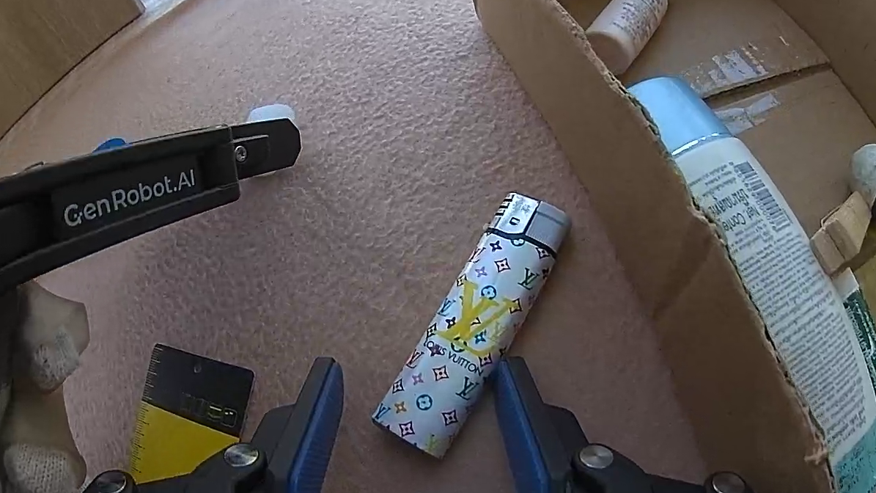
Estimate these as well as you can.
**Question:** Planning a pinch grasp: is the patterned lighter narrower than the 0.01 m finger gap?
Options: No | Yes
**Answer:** No

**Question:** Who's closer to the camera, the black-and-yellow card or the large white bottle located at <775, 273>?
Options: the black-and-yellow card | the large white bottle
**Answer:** the large white bottle

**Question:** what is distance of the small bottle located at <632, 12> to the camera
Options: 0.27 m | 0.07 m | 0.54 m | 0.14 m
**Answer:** 0.14 m

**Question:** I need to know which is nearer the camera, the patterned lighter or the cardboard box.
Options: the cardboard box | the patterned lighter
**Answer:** the cardboard box

